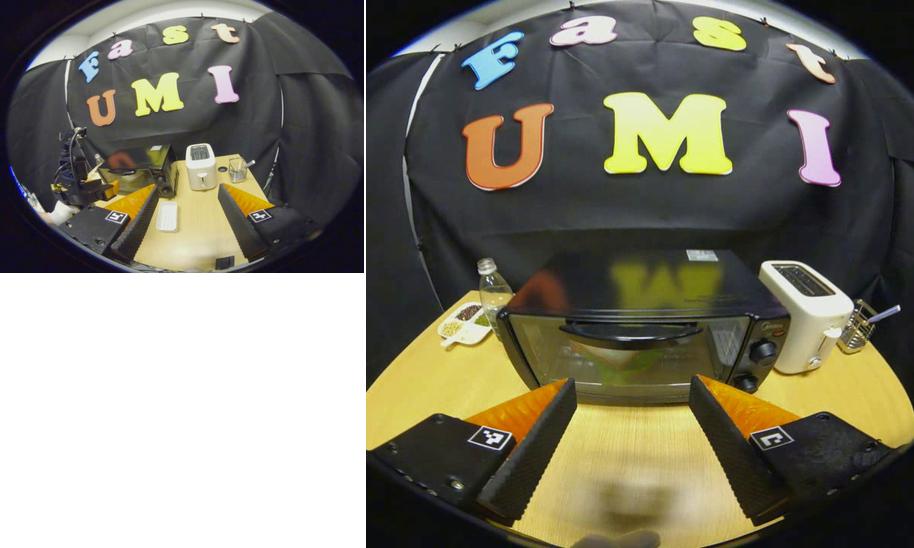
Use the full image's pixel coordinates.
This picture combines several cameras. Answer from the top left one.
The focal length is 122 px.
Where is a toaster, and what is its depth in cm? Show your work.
Pixel: (200, 166)
Endpoints: (186, 169), (215, 164)
Apparent size = sqrt((215 - 186)**2 + (169 - 164)**2) = 29 px
Actual size ~ 11.4 cm
Depth = focal length * actual size / apparent size = 122 * 11.4 / 29 = 48.0 cm
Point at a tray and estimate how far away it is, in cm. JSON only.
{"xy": [167, 215], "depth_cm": 37.5}
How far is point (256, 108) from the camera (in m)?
0.715
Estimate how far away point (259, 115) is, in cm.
73.0
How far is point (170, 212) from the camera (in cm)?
39.0
